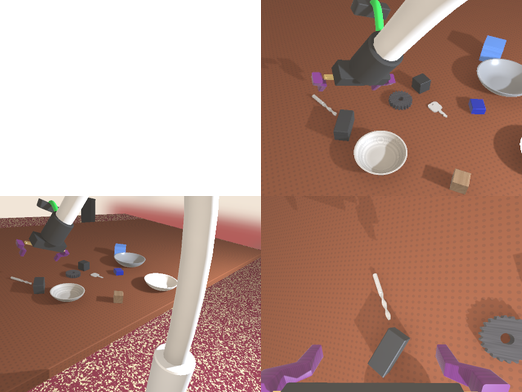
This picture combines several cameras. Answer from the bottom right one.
What is the Euclidean distance between the gear @ [515, 343] and the block @ [388, 351]? No need to be exact. 15 centimeters
Please tell me the depth of the block @ [388, 351] as seen from the camera. No need to be exact. 20 centimeters
Does the camera see point [485, 304] from a shorter distance than the gear @ [515, 343]? no
Any idea how far point [516, 240] is from point [439, 304]? No need to be exact. 13 centimeters
How much more distant than point [439, 304] is point [378, 218]? No need to be exact. 6 centimeters
Out of point [516, 240] and point [336, 311], which one is the farther away? point [336, 311]
